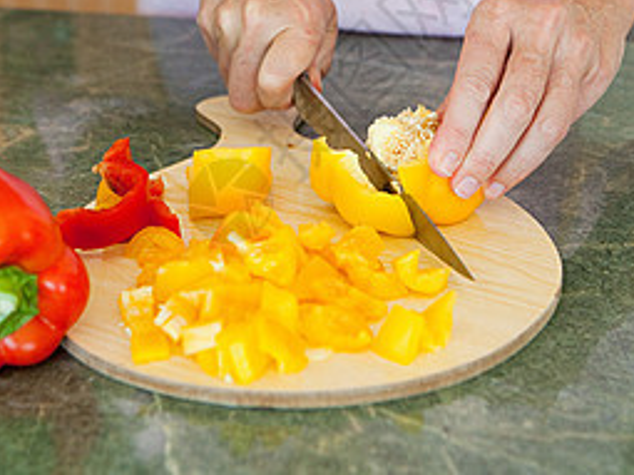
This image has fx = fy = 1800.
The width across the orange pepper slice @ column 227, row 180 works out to 4.9 cm.
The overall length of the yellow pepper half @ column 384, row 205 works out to 9.1 cm.
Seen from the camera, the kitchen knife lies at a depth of 99.7 cm.
